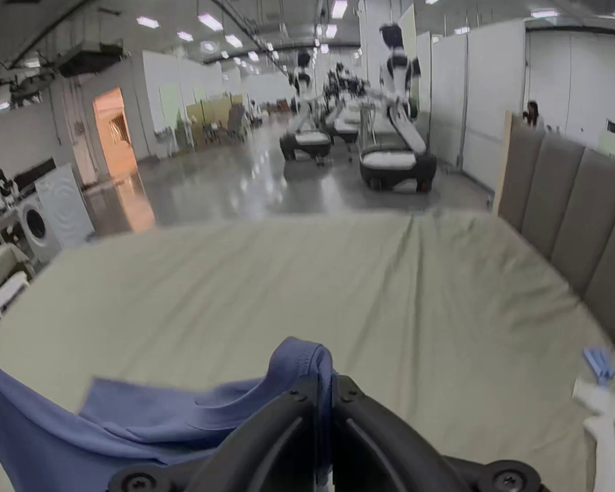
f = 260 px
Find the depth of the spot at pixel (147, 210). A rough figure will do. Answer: Around 287 cm
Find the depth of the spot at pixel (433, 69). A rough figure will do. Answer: Around 297 cm
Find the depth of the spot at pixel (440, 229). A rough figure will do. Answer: Around 74 cm
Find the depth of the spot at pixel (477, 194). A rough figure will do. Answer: Around 227 cm
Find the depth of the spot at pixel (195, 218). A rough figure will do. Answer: Around 235 cm
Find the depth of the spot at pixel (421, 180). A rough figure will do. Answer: Around 220 cm
